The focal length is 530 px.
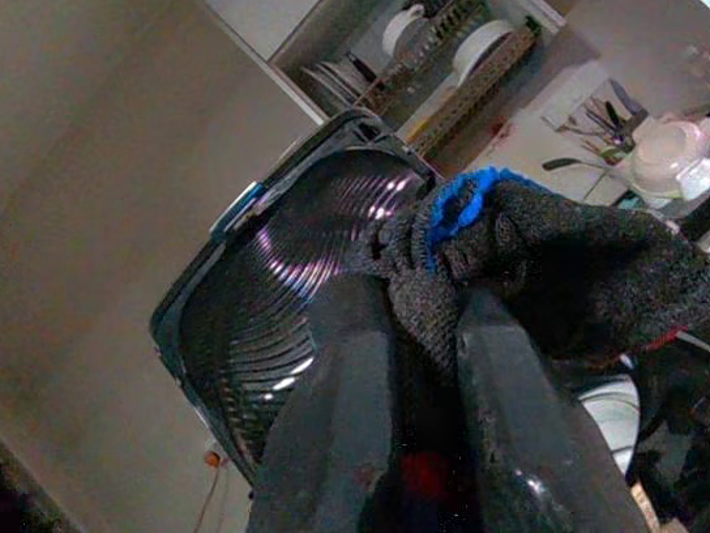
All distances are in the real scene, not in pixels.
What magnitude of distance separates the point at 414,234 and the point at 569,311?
3.5 cm

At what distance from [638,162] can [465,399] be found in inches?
47.97

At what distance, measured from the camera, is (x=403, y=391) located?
79mm

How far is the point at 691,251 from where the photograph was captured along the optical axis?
3.67 inches

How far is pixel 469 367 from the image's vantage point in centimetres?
7.2

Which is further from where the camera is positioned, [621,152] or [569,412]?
[621,152]

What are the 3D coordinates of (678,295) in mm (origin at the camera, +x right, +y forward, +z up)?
(58, 93, -5)

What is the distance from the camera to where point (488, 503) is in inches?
2.39

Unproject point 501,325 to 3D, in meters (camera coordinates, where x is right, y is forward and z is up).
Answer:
(0.021, 0.076, -0.009)

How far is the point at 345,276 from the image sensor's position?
9.3 centimetres

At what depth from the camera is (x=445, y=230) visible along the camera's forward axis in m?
0.10

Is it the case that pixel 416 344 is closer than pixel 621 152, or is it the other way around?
pixel 416 344

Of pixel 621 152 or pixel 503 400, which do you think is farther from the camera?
pixel 621 152

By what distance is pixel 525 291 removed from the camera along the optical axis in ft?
0.35

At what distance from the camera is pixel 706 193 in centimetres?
94.0
